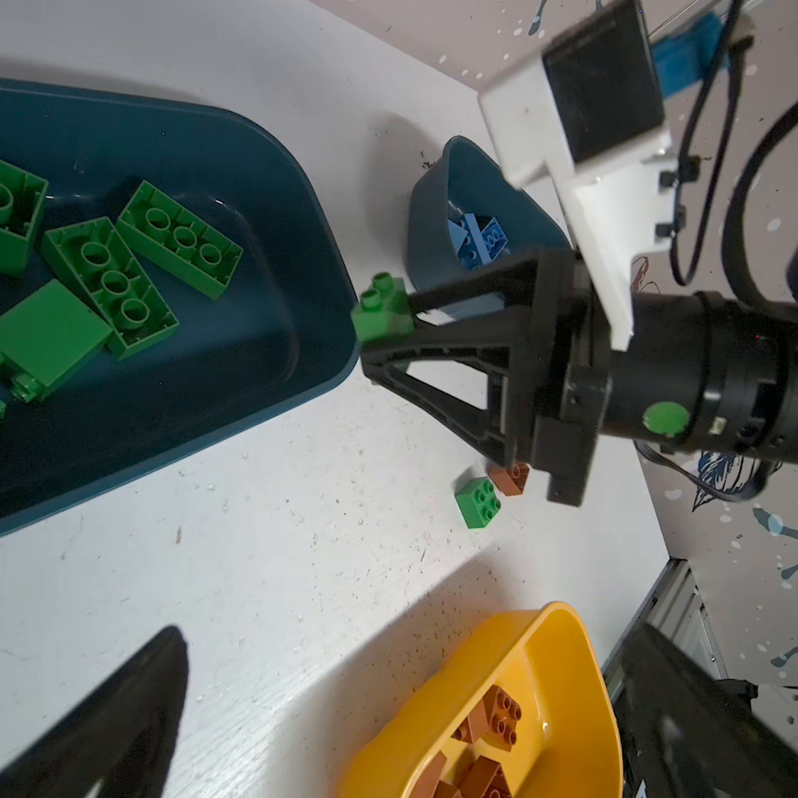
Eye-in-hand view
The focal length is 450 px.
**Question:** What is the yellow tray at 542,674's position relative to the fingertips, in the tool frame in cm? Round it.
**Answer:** right 13 centimetres, down 31 centimetres and forward 19 centimetres

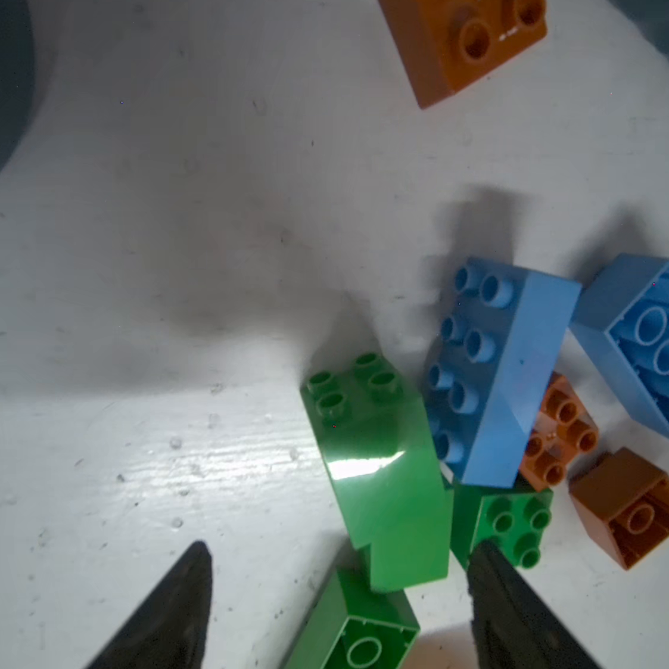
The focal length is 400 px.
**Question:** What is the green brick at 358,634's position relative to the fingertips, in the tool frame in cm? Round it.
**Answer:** right 1 centimetre, down 7 centimetres and forward 2 centimetres

